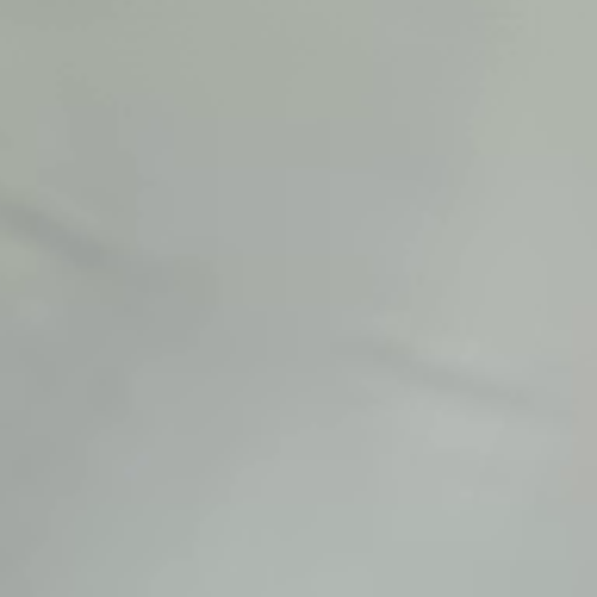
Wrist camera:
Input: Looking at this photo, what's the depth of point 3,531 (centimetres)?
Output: 40.3
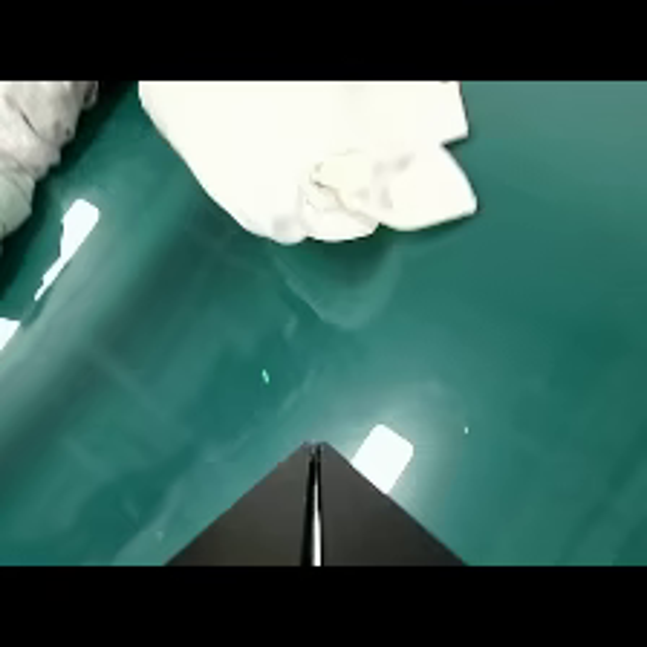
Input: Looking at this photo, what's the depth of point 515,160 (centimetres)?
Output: 47.8
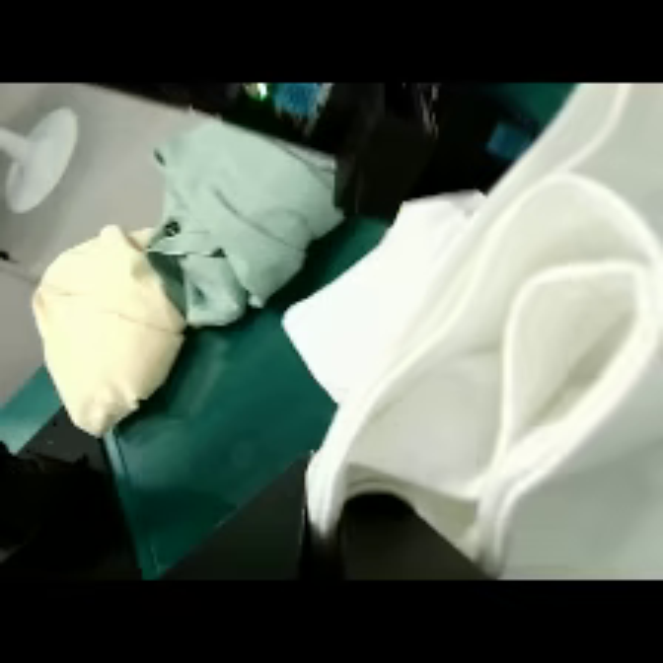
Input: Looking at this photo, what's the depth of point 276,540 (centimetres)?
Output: 11.8
